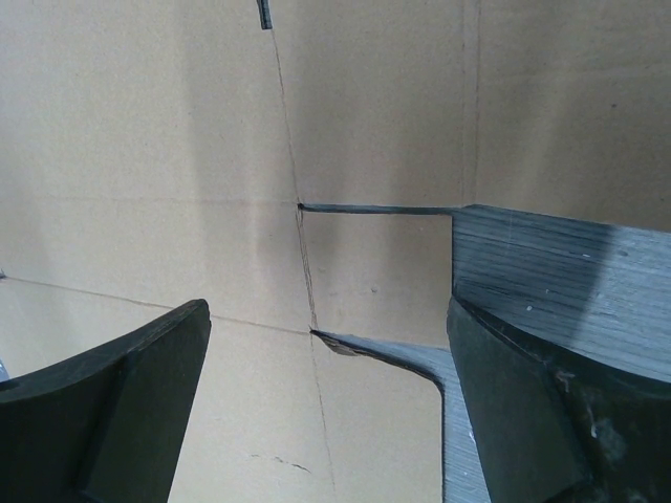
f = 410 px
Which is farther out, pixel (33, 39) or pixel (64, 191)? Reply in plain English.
I'd go with pixel (64, 191).

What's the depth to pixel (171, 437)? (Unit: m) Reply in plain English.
The camera is 0.116 m from pixel (171, 437).

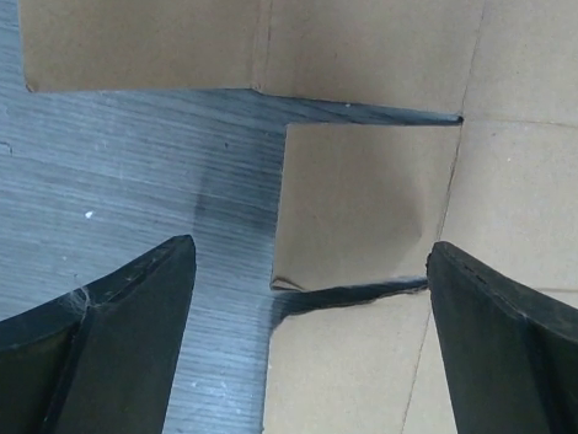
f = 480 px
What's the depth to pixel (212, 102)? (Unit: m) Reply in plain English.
The camera is 0.142 m from pixel (212, 102).

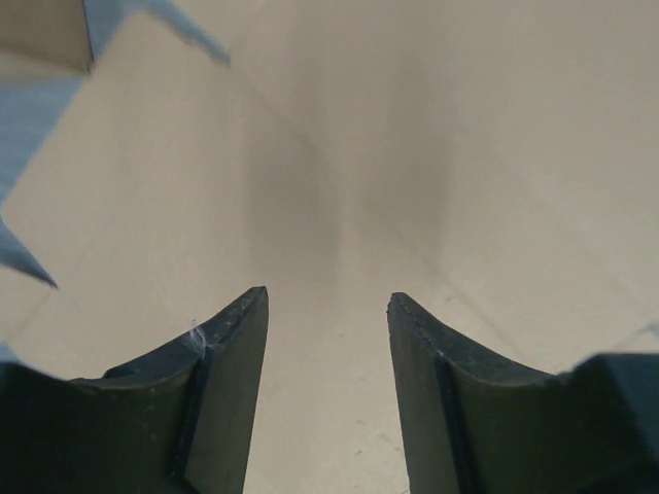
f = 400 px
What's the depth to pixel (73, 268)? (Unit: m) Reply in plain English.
The camera is 0.254 m from pixel (73, 268).

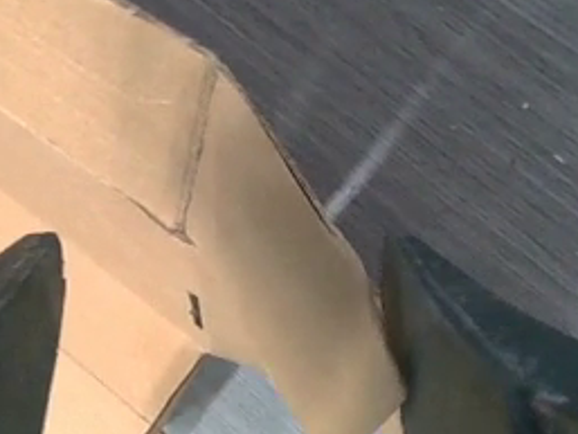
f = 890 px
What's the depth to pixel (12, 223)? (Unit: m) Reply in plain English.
The camera is 0.397 m from pixel (12, 223).

